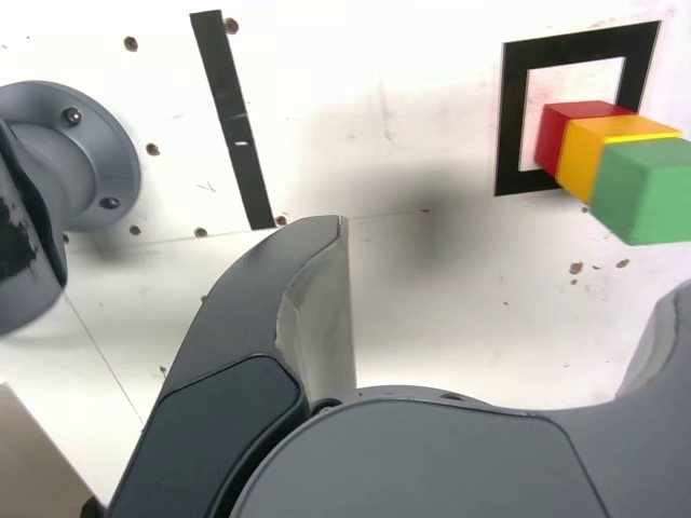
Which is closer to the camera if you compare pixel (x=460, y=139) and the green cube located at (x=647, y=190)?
the green cube located at (x=647, y=190)
